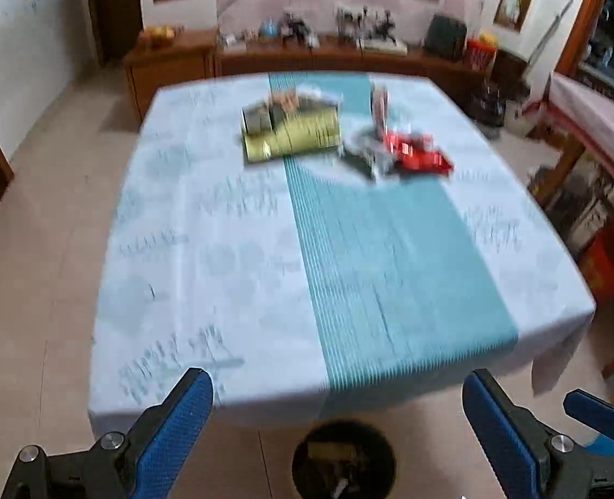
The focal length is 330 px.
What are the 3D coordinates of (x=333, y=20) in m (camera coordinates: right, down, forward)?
(0.138, -1.509, 1.809)

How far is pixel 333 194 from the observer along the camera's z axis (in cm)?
43.7

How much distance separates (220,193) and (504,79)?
7.640 ft

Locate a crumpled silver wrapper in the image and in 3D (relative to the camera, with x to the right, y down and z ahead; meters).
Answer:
(362,154), at (0.083, -0.146, 0.492)

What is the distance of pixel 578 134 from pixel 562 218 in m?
0.615

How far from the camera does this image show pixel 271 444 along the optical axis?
79.5cm

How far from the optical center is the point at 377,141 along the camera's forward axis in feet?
1.716

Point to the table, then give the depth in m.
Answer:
(205, 263), 0.360 m

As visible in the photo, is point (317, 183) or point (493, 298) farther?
point (317, 183)

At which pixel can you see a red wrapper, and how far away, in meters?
(422,154), 0.486 meters

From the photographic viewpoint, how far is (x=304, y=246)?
38.0 centimetres

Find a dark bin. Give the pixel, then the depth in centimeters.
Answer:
(343, 468), 71.3 centimeters

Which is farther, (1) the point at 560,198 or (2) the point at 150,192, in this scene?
(1) the point at 560,198

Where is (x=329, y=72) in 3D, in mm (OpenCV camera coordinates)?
(113, -1032, 1739)

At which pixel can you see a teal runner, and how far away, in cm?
[379, 263], 37.1 cm

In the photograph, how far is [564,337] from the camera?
0.371m

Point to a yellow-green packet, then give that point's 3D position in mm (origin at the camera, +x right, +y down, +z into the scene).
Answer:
(292, 133), at (-24, -176, 481)

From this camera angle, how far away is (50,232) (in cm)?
123.0

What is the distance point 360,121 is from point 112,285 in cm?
47.3

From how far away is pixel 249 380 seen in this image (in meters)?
0.282

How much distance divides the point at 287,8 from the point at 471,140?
5.875ft

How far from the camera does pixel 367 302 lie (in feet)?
1.111

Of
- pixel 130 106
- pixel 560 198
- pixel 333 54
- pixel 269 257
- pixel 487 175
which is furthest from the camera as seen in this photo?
pixel 130 106
